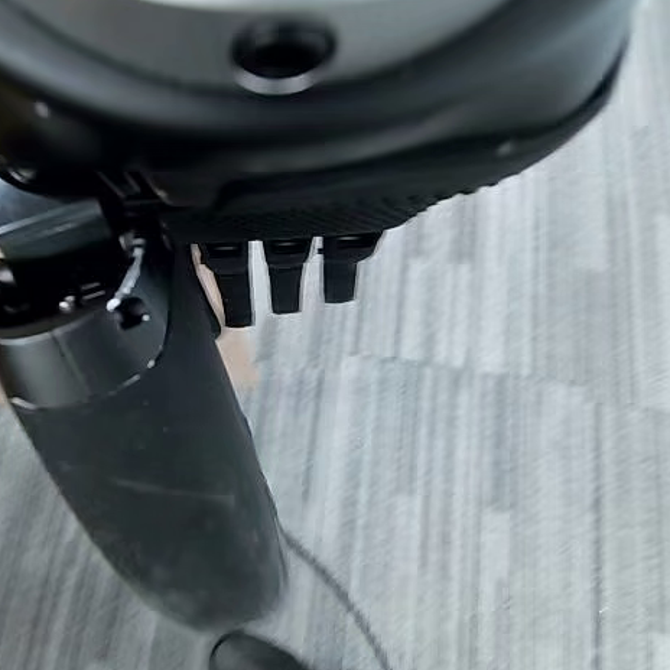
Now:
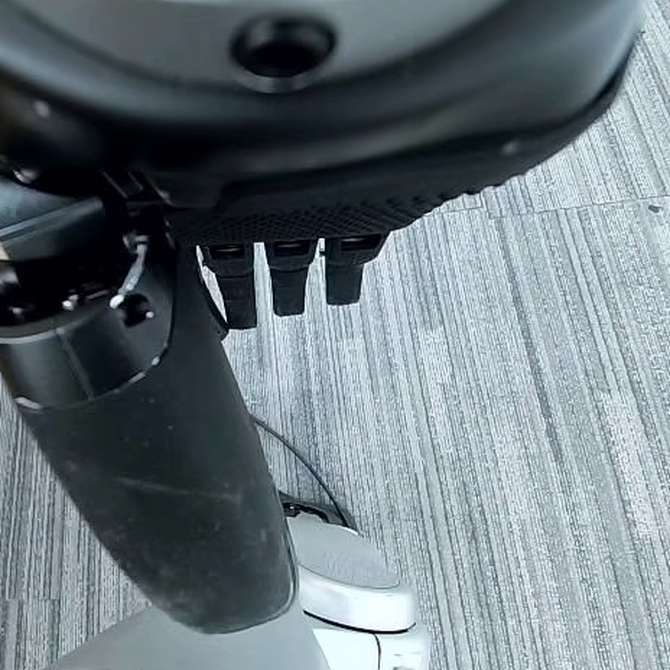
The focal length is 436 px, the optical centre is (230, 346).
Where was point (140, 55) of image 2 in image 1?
on the gripper
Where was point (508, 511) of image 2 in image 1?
out of view
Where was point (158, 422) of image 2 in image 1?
on the gripper
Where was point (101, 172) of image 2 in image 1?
on the gripper
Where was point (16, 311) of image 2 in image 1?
on the gripper
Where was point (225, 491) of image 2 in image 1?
on the gripper
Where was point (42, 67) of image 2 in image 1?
on the gripper
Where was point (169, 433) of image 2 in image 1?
on the gripper
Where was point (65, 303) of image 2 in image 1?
on the gripper
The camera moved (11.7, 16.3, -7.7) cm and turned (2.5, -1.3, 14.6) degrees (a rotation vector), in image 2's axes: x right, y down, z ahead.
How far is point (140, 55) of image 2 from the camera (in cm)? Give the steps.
Same point in image 1: it moves with the camera, so can't triangulate
Depth ~ 4.6 cm
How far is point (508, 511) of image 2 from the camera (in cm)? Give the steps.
Same point in image 1: out of view, so can't triangulate
Depth ~ 52.2 cm
